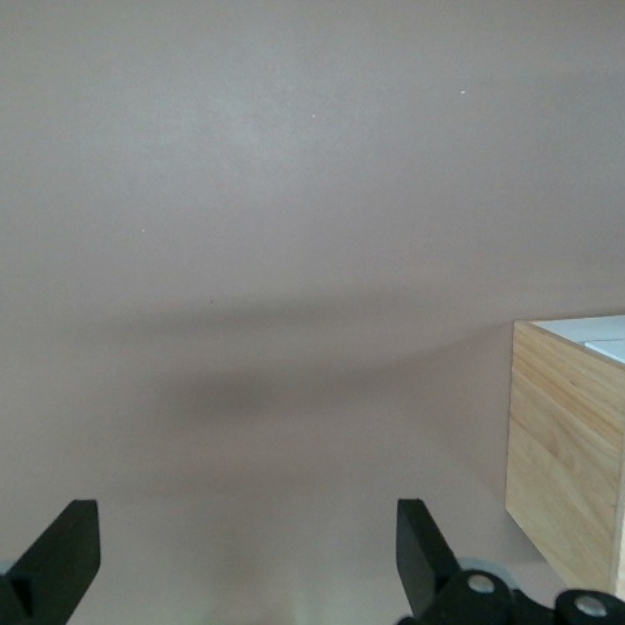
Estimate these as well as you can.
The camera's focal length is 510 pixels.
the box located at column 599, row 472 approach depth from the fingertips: 11.4 inches.
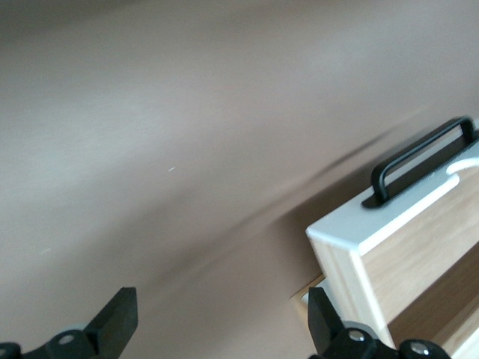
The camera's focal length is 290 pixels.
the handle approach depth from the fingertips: 8.5 inches.
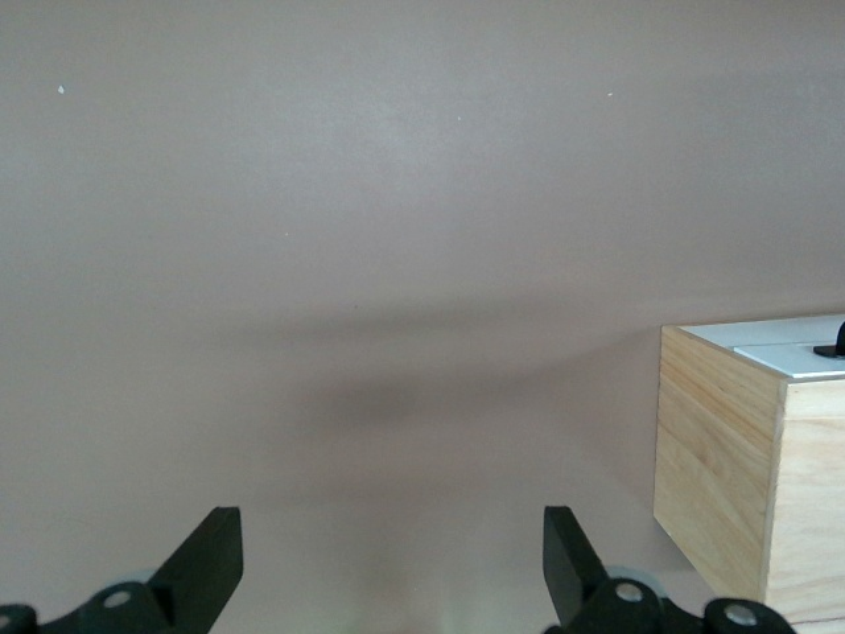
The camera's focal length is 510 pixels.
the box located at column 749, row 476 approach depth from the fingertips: 11.4 inches.
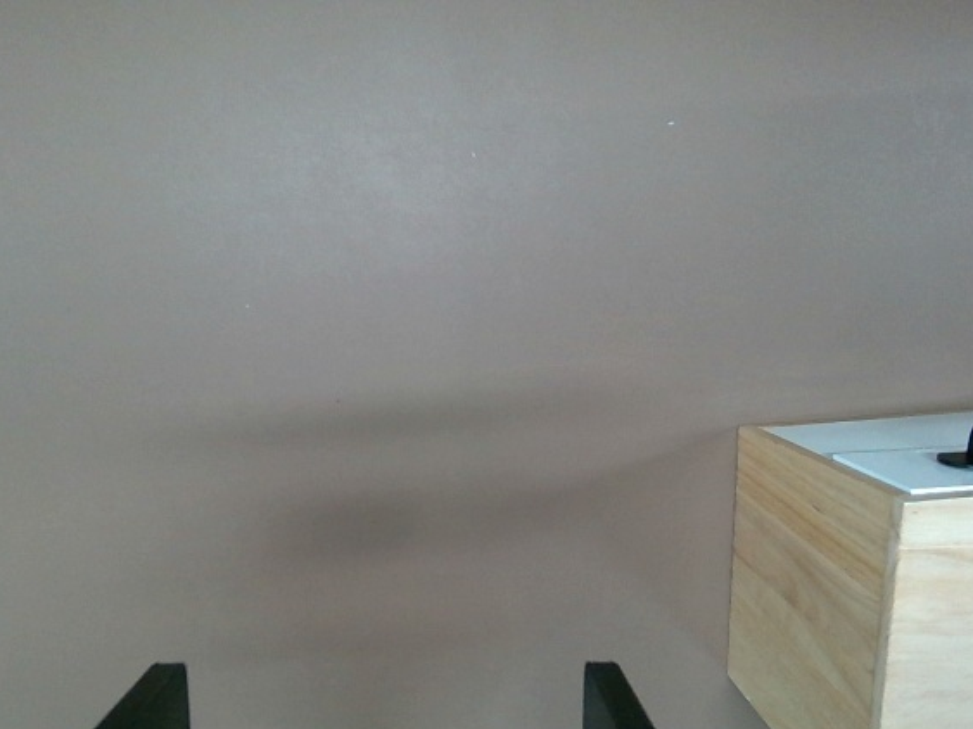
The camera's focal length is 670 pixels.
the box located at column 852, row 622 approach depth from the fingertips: 11.4 inches.
